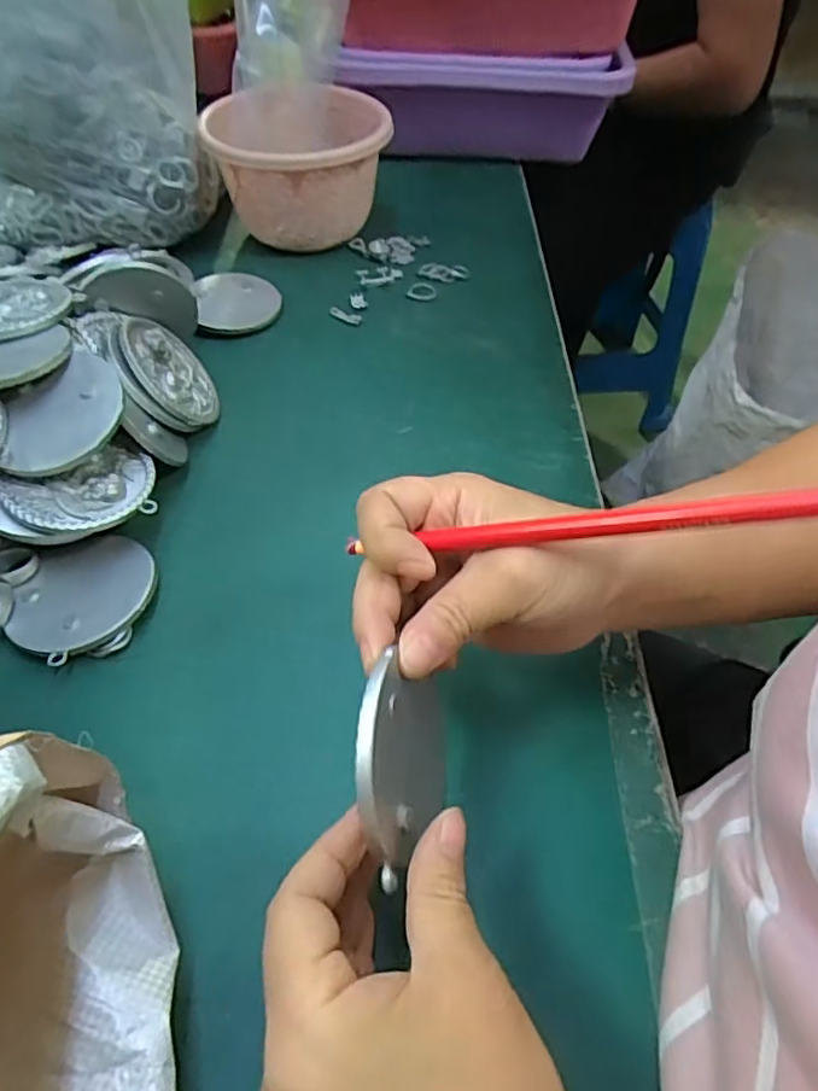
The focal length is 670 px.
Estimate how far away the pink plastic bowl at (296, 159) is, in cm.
55.6
